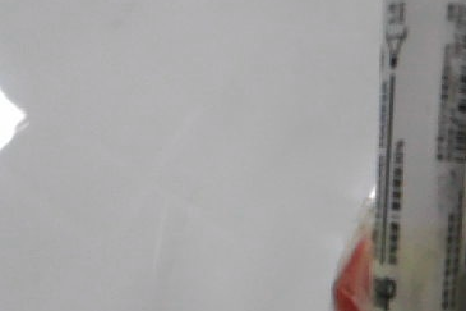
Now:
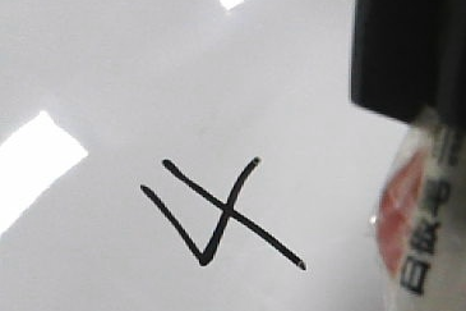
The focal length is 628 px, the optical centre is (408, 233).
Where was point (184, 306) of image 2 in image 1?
[92, 209]
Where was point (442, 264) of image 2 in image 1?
moved
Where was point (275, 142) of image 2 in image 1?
[197, 44]
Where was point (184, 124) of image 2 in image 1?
[91, 19]
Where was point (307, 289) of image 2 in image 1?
[235, 197]
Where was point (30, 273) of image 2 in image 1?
out of view
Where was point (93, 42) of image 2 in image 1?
out of view
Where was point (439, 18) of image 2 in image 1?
moved
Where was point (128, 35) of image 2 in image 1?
out of view
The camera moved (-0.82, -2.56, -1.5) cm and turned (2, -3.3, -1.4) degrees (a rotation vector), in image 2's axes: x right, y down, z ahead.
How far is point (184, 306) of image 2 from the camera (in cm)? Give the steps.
Match in image 1: (92, 209)
Lens distortion: small
Without the rotation = (92, 209) rotated by (-2, 3.3, 1.4) degrees = (137, 224)
Shift in y = 224 - 306 = -82 px
Pixels from centre = 224 - 233 = -9 px
Depth = (focal length × move down - pixels from centre × move ahead) / shift = (628 × (-2.56) - (-9) × (-1.5)) / (-82) = (-1607.68 - 13.5) / (-82) = -1621.18 / (-82) = 19.8 cm
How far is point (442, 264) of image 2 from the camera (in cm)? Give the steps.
Match in image 1: it moved, so can't triangulate
Depth ≈ 9.1 cm
